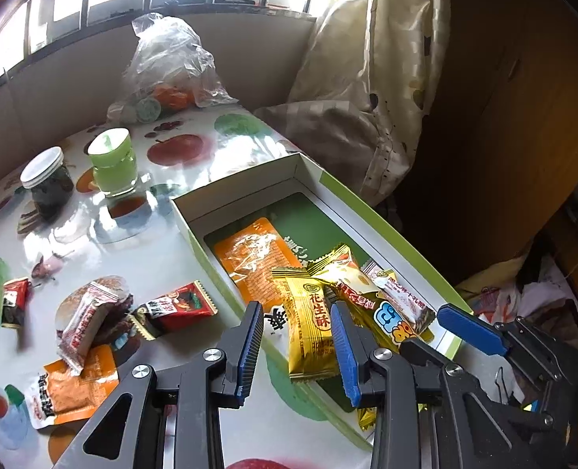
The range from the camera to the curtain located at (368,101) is 0.50 meters.
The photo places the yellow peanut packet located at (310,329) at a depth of 0.13 meters.
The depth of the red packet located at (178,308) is 0.15 meters.
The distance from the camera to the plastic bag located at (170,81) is 0.31 meters.
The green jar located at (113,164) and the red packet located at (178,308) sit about 0.17 meters from each other.
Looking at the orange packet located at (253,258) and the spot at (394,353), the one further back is the orange packet located at (253,258).
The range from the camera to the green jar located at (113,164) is 0.20 meters.
